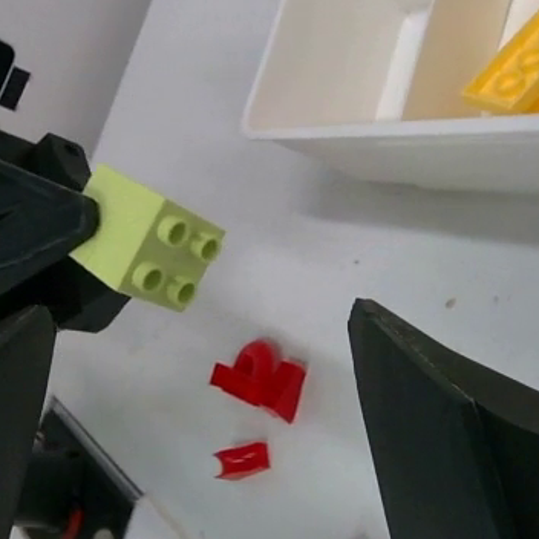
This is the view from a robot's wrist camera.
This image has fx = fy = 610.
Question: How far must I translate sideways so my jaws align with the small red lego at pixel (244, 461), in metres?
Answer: right 0.019 metres

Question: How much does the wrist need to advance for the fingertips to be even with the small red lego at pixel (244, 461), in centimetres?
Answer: 5.5 centimetres

